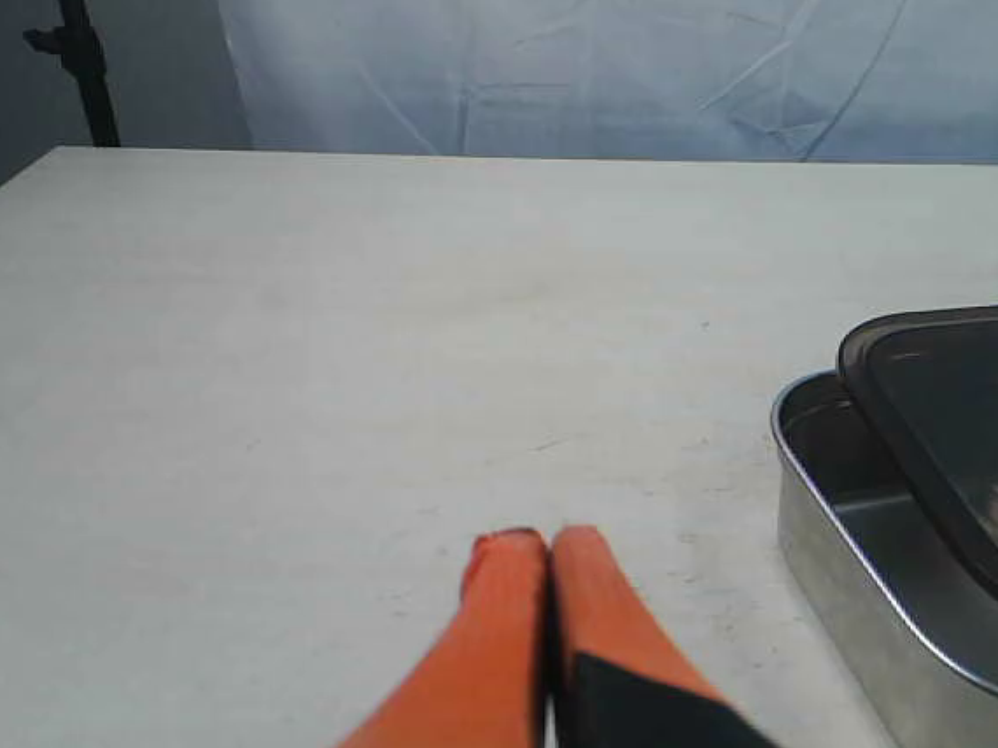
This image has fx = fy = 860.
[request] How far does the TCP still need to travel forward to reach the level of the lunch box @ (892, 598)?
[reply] 11.0 cm
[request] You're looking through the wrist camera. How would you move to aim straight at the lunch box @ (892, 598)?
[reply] 10.0 cm to the right and 7.9 cm down
